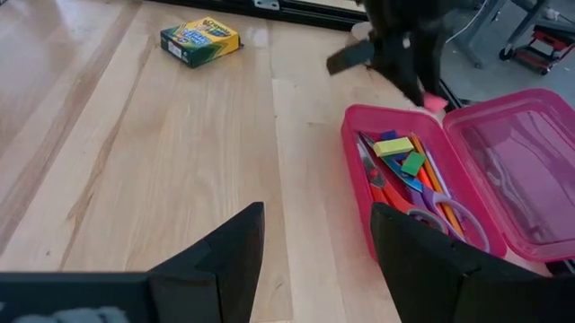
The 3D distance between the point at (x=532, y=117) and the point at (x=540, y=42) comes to 3.539 metres.
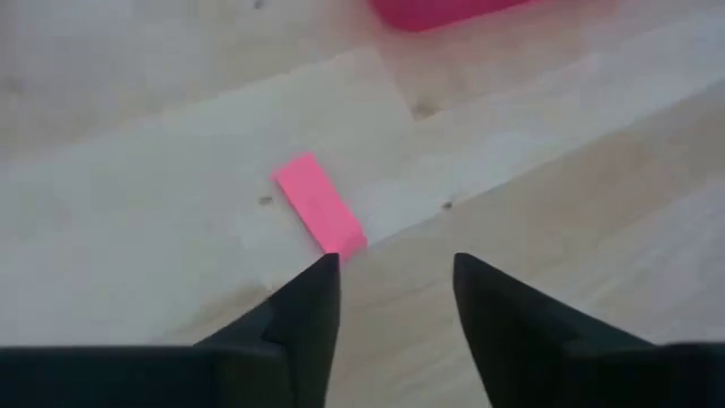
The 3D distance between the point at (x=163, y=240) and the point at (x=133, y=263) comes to 0.015 metres.
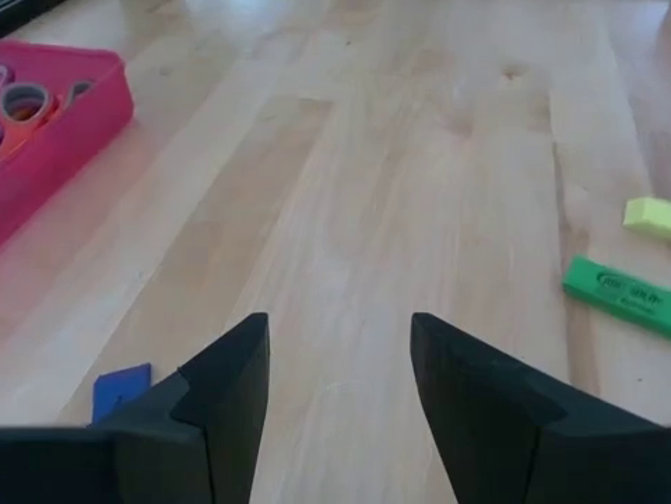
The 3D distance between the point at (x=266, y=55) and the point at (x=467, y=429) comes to 0.354 metres.
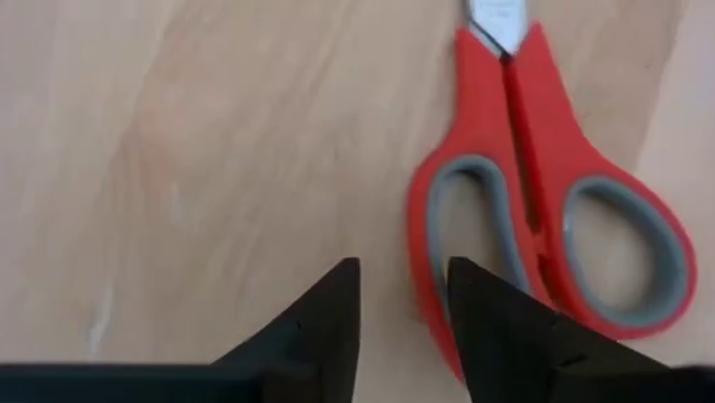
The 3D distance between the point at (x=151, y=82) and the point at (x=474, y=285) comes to 0.102 metres.
